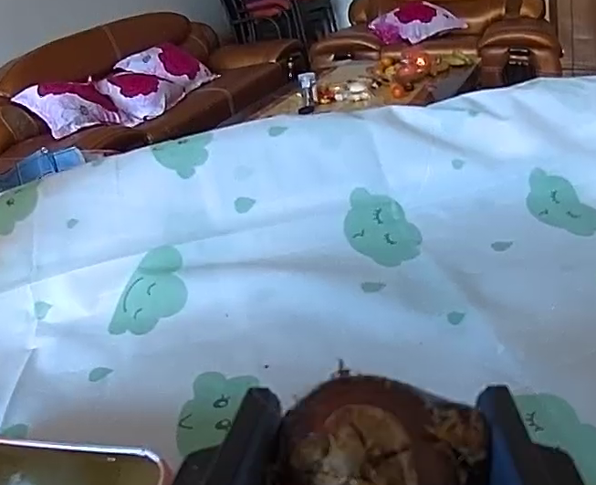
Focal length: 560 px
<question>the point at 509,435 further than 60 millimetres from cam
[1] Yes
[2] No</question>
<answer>[1] Yes</answer>
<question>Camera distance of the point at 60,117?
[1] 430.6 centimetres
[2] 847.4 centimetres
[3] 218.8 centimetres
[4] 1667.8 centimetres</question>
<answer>[3] 218.8 centimetres</answer>
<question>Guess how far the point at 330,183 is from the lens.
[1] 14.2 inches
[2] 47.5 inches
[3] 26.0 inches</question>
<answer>[1] 14.2 inches</answer>
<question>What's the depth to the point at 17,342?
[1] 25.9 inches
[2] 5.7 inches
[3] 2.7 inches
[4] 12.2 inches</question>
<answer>[4] 12.2 inches</answer>
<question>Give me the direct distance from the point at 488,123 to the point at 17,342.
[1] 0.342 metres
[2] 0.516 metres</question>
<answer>[1] 0.342 metres</answer>
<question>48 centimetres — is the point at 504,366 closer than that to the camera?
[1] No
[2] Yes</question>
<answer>[2] Yes</answer>
